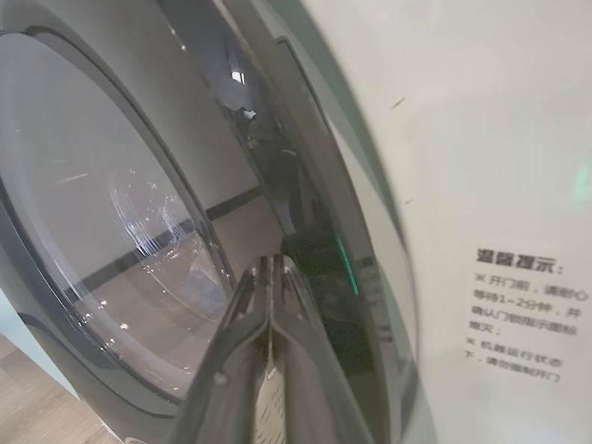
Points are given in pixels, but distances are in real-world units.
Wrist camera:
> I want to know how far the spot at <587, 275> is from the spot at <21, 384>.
1077 millimetres.
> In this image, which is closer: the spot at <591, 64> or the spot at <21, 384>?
The spot at <591, 64>.
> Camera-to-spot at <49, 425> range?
683 millimetres.
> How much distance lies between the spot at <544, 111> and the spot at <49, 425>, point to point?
929 millimetres.
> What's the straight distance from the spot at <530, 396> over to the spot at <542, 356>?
16 millimetres.
